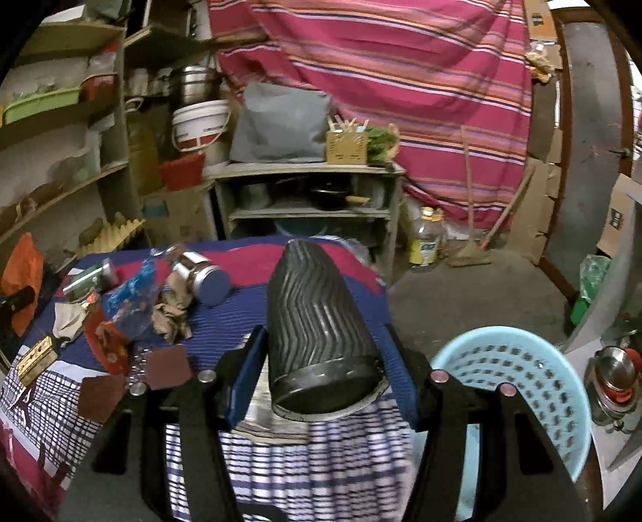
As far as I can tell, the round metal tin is 311 millimeters from the camera.
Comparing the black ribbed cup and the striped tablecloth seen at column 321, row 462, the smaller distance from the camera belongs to the black ribbed cup.
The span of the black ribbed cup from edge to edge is 45 millimeters.
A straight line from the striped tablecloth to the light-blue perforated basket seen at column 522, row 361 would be 294 millimeters long.
